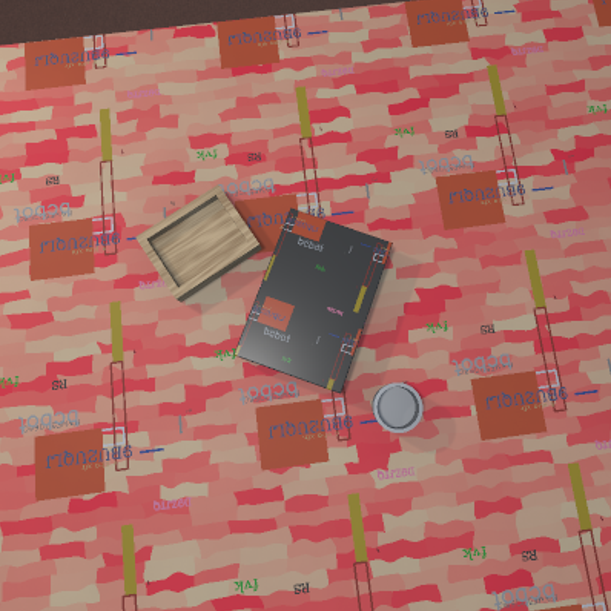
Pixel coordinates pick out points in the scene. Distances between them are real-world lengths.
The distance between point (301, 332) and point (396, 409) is 87 millimetres.
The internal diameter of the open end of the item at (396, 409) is 29 millimetres.
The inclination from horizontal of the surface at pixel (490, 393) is 0 degrees.
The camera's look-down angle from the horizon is 81 degrees.
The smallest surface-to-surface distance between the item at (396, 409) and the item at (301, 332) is 23 millimetres.
